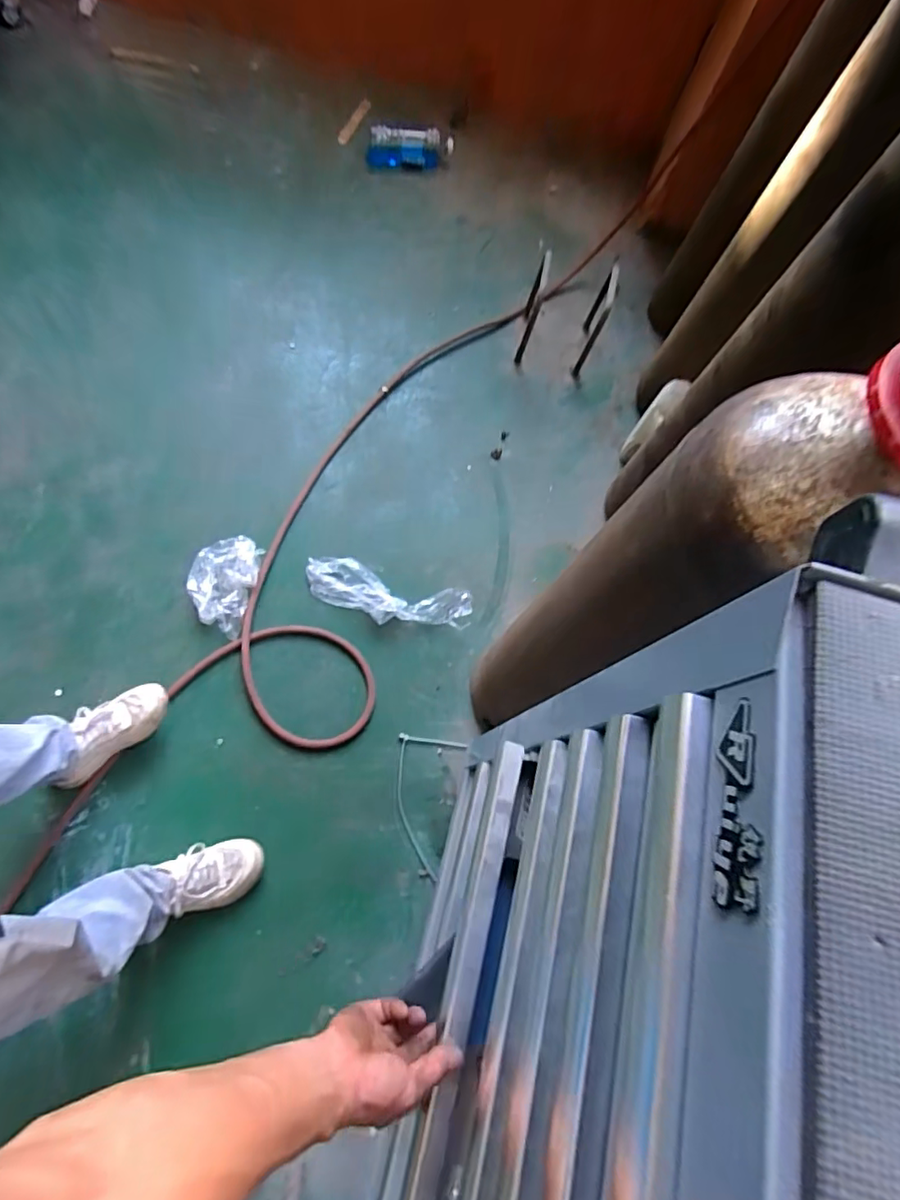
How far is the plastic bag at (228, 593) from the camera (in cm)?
131.6
